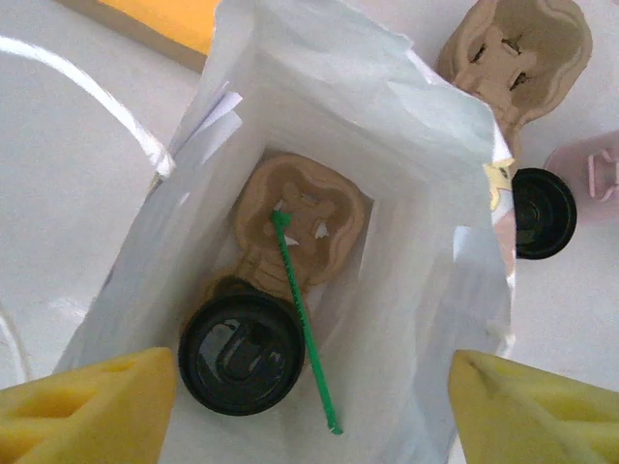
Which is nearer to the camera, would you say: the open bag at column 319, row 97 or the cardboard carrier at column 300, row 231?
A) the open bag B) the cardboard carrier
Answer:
A)
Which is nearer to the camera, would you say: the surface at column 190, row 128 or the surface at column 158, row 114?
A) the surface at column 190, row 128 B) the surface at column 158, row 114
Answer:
A)
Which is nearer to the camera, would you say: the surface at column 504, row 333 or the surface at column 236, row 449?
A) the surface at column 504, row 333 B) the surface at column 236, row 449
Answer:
A)
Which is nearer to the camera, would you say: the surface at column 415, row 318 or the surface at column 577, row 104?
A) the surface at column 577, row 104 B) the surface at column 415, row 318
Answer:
B)
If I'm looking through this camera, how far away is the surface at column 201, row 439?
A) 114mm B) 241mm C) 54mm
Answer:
B)
